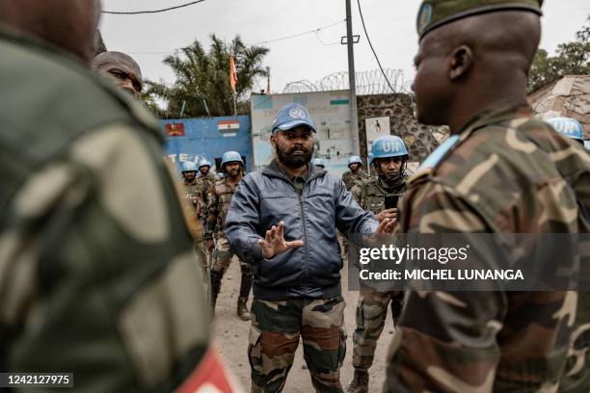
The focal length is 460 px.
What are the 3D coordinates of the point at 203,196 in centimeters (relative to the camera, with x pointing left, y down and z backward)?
(163, -1, -828)

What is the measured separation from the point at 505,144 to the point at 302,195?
1785 mm

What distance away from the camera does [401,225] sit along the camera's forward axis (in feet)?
4.06

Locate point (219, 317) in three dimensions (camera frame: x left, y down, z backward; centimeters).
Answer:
(94, 150, -575)

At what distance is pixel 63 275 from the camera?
0.51 metres

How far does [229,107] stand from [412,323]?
20085mm

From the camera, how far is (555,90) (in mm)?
13820

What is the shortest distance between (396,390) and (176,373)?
0.70m

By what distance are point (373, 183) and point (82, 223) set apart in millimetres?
4581

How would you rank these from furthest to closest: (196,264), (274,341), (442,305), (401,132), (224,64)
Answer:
(224,64)
(401,132)
(274,341)
(442,305)
(196,264)

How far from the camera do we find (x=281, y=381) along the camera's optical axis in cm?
278

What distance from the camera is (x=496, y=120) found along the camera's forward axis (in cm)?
122

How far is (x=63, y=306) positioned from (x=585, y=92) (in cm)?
1570

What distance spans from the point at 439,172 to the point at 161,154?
743mm

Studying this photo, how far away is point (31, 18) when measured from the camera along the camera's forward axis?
0.65 metres

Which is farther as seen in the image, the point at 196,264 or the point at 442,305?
the point at 442,305

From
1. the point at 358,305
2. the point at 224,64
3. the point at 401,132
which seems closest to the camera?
the point at 358,305

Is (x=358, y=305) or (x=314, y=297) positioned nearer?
(x=314, y=297)

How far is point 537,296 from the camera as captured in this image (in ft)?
3.80

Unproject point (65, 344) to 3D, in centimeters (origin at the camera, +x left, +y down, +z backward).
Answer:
(26, 16, -52)

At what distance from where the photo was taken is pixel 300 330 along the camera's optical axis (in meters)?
2.82

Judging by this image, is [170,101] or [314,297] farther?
[170,101]

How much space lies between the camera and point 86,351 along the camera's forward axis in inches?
20.5
